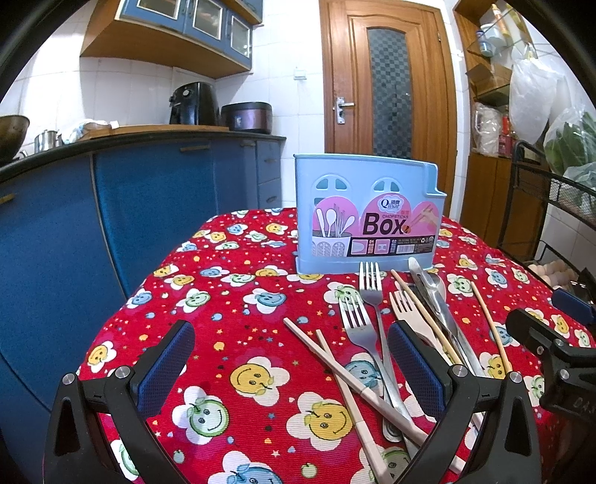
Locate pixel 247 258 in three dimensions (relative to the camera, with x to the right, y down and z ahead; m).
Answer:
(-0.065, 0.005, 0.321)

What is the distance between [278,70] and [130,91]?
3.135 ft

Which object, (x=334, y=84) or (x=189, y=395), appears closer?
(x=189, y=395)

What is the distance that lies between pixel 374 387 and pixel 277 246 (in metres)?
0.25

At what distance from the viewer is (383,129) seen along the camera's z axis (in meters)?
1.19

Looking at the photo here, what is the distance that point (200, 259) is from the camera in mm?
317

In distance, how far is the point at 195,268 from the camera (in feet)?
0.97

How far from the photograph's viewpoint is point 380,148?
125.2 cm

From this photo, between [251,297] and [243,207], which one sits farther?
[243,207]

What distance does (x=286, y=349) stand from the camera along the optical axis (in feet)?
0.54

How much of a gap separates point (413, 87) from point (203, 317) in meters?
1.59

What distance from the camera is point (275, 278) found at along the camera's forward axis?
249mm

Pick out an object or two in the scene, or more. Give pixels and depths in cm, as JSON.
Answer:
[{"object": "red smiley tablecloth", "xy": [231, 298], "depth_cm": 21.5}, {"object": "steel forks", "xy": [369, 298], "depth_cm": 20.9}]

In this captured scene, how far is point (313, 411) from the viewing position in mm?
116

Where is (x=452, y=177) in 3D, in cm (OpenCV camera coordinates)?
(103.2, -50.4, 116.7)

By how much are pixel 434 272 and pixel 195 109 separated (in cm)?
106.9

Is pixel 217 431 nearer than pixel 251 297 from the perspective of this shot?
Yes

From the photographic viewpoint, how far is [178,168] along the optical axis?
1.965 ft
